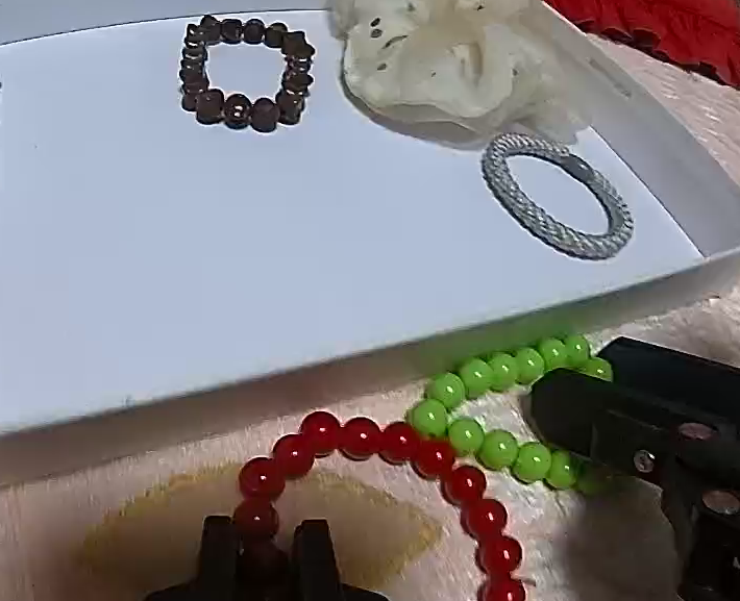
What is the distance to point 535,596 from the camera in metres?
0.132

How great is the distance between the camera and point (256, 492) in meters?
0.131

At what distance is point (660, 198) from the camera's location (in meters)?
0.256

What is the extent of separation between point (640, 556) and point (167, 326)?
0.134m

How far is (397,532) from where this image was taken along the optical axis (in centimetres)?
13.4

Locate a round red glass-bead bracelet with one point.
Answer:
(394, 509)

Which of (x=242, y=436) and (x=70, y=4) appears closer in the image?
(x=242, y=436)

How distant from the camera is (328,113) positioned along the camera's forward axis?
229mm

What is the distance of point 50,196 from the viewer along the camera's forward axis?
17.2 cm

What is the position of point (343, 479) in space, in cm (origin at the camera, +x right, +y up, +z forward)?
(-0.5, -4.0, 14.0)

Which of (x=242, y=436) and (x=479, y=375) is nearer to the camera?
(x=242, y=436)

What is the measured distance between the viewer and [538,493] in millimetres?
150

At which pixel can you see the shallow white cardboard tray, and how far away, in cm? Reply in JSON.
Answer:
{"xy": [19, 457], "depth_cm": 10.6}

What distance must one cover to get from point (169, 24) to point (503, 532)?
9.52 inches

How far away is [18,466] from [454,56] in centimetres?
19.8

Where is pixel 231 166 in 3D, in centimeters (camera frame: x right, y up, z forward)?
(-4.3, 4.3, 19.8)

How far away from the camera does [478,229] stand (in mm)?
207

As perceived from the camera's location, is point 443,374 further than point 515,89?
No

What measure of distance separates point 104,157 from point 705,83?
408 mm
